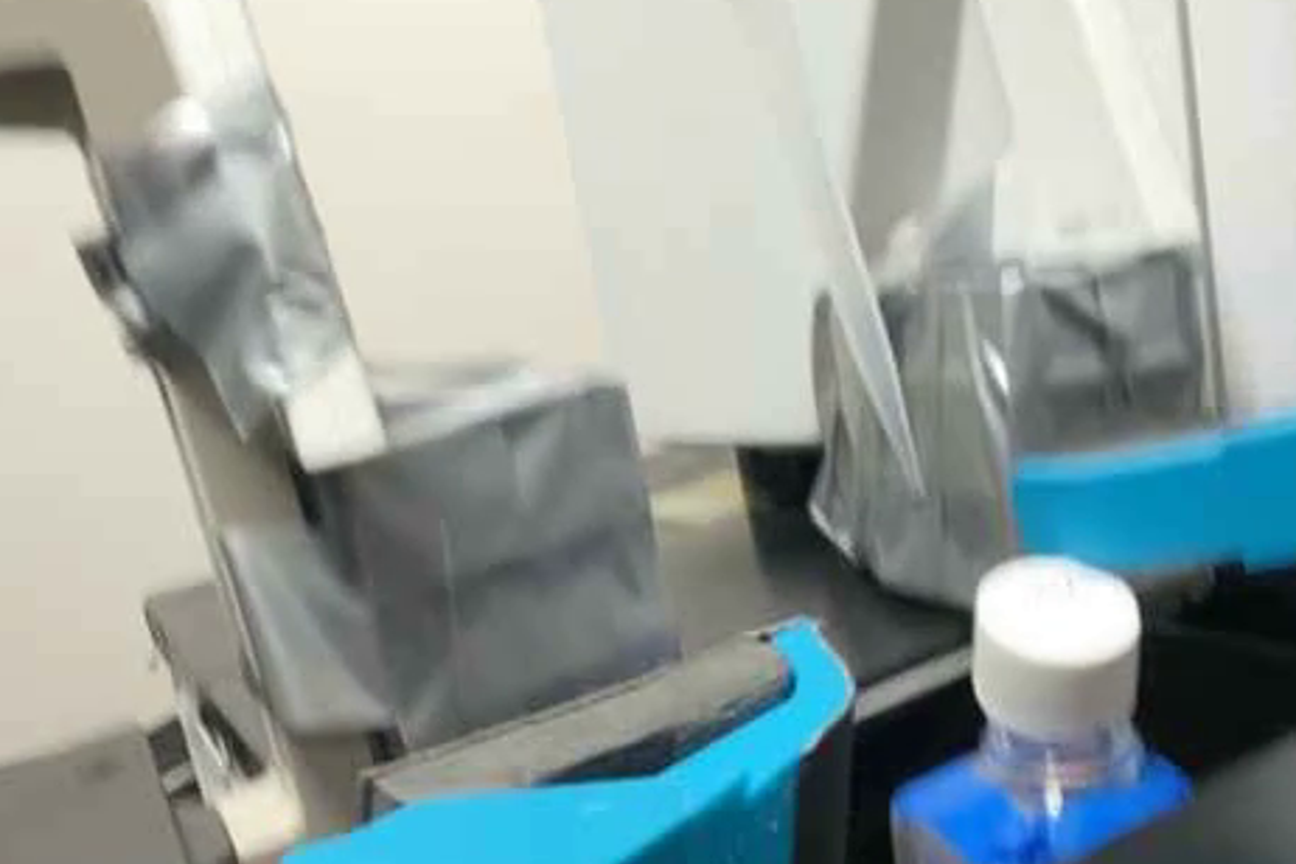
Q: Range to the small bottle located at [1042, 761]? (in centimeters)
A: 30.6 centimeters
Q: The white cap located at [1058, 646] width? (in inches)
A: 1.5 inches
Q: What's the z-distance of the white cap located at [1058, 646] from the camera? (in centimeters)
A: 28.6 centimeters
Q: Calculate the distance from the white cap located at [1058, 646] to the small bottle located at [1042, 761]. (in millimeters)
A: 37 millimeters
